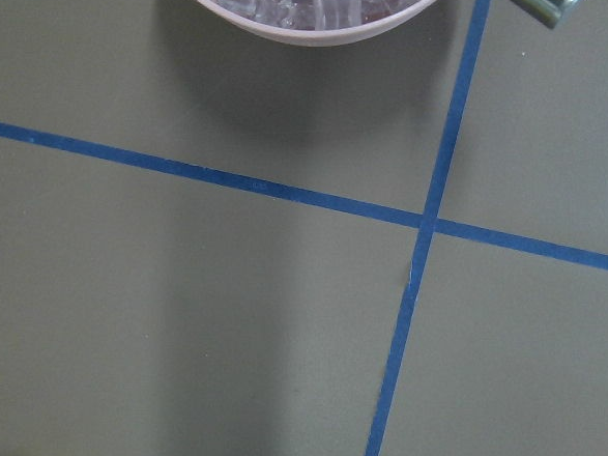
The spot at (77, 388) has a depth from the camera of 35.8 centimeters.
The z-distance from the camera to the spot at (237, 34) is 33.4 centimeters.
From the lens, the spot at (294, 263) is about 34.2 centimeters away.
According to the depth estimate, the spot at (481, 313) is 33.6 centimeters from the camera.
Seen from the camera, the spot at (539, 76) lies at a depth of 32.4 centimeters.
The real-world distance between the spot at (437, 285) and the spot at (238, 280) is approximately 14.1 centimeters.
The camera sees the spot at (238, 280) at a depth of 34.5 centimeters.
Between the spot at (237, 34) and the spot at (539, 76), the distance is 20.8 centimeters.
